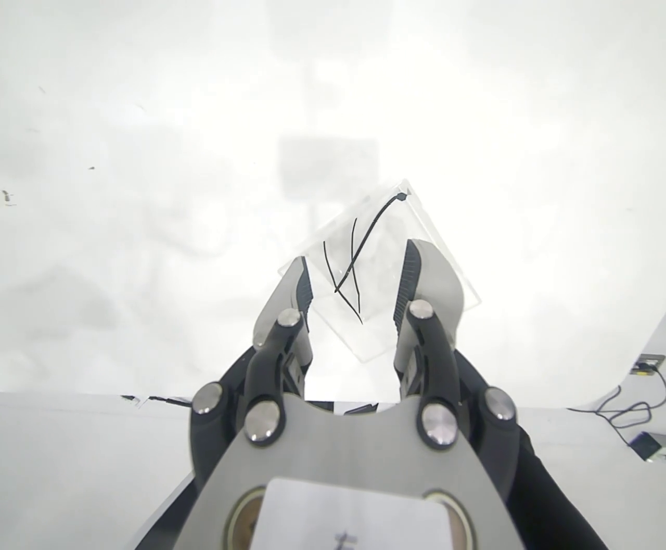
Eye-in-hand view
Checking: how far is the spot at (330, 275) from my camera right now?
About 19.3 centimetres
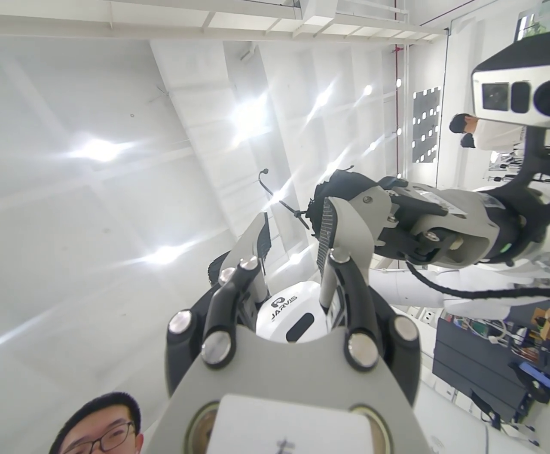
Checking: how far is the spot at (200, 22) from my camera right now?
About 185.5 centimetres
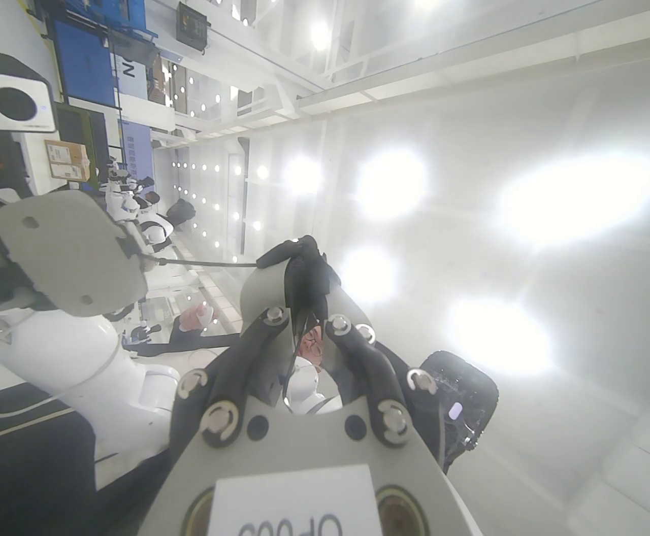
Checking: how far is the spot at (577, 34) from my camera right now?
About 228.9 centimetres
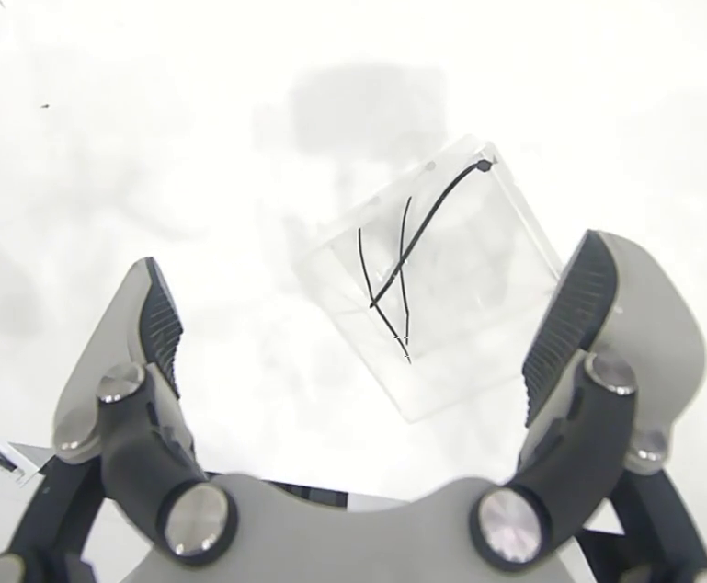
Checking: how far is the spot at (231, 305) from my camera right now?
About 23.8 centimetres
